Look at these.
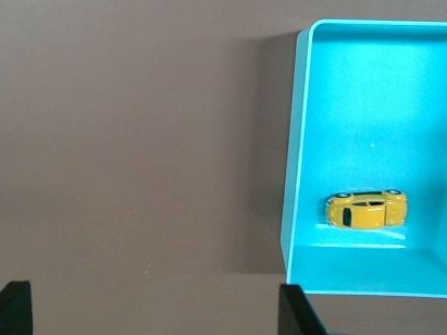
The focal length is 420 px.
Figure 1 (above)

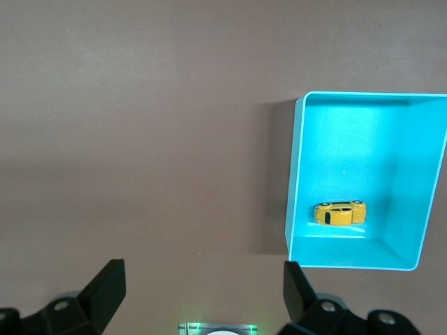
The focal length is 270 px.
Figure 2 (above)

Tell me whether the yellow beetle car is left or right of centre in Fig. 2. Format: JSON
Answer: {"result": "right"}
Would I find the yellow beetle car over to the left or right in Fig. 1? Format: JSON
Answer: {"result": "right"}
